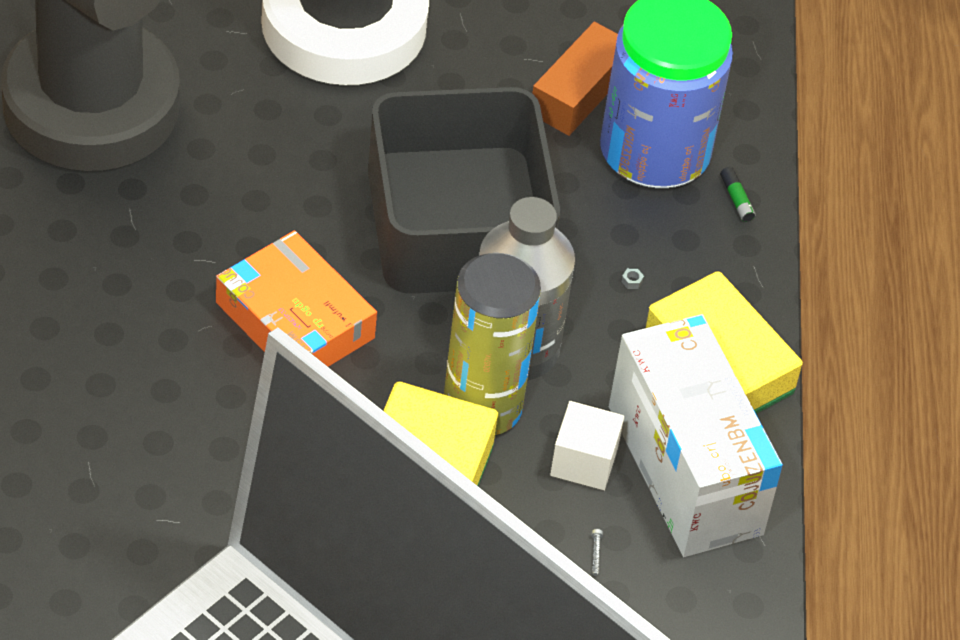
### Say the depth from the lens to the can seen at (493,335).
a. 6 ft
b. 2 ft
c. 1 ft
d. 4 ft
a

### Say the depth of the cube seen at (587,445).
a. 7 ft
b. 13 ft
a

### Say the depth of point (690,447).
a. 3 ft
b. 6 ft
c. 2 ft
b

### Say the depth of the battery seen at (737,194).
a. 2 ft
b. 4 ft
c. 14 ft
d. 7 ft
d

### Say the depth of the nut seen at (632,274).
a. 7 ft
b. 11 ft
a

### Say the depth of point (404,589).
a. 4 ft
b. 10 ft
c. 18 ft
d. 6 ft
d

